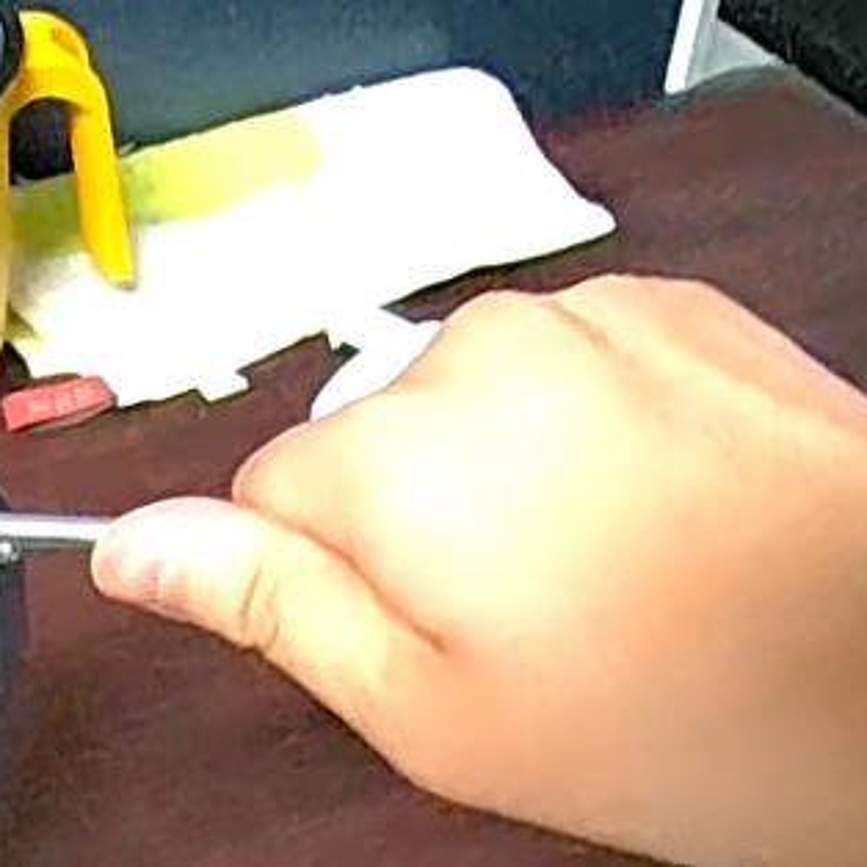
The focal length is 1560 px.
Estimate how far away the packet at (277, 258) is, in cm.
62.1
